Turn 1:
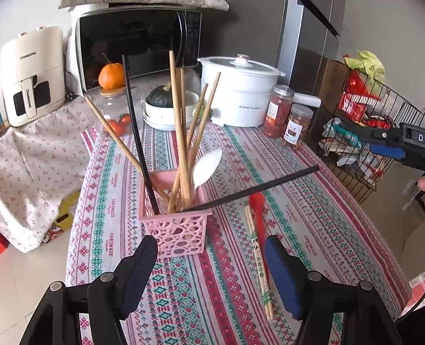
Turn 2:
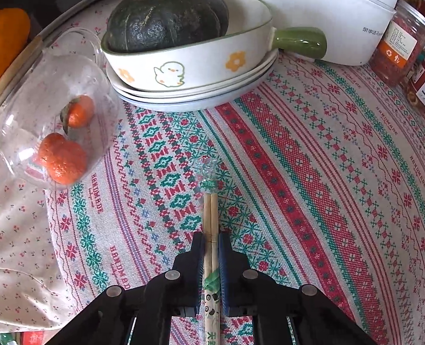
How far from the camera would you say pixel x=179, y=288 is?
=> 6.9 centimeters.
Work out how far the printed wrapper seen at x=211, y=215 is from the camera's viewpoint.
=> 12.2 centimeters.
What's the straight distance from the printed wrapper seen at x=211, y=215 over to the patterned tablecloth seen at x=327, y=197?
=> 8.7 centimeters.
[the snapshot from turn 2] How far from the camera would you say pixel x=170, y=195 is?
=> 13.6 centimeters.
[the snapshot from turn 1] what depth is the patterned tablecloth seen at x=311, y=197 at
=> 36.3 centimeters.
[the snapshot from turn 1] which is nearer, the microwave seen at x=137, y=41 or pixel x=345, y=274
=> Pixel x=345, y=274.
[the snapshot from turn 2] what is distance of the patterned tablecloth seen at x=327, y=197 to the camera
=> 12.3 centimeters.
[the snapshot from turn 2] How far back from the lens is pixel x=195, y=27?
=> 9.7 centimeters.
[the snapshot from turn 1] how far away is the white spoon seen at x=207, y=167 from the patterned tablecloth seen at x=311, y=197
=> 26.5 centimeters.
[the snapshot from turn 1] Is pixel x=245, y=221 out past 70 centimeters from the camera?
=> No.
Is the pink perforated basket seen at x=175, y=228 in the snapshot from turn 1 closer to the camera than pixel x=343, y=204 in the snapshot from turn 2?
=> No.
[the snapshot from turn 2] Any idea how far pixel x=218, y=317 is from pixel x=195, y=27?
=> 18.8 centimeters.
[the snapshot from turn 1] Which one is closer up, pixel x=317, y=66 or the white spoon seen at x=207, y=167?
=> The white spoon seen at x=207, y=167.
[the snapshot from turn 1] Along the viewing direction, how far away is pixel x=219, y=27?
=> 72.3 centimeters.
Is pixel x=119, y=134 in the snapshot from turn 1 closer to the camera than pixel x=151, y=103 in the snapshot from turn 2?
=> No.
